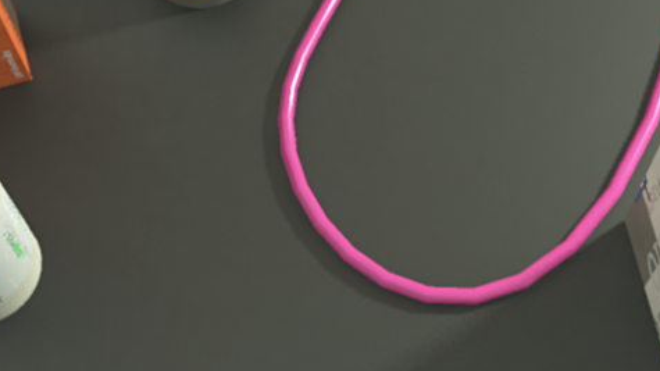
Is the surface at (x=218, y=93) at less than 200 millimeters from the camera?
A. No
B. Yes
A
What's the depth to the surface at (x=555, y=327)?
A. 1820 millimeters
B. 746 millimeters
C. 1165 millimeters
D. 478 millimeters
D
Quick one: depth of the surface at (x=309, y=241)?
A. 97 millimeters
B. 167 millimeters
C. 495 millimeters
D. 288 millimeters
C
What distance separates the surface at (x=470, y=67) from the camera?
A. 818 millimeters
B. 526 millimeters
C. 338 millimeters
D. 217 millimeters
B
